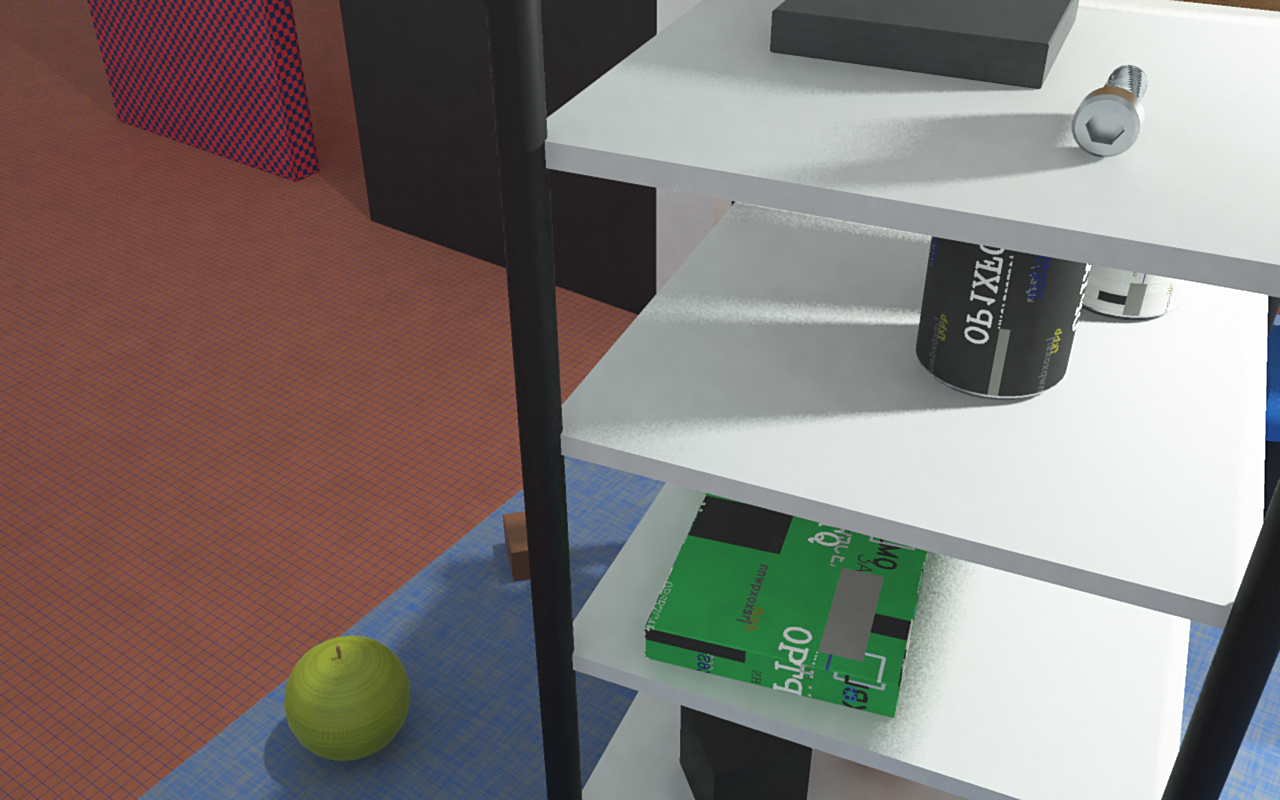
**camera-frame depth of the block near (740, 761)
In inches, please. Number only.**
27.4

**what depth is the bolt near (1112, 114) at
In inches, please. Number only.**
18.2

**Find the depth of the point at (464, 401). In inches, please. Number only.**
88.2

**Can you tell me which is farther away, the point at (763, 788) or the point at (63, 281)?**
point at (63, 281)

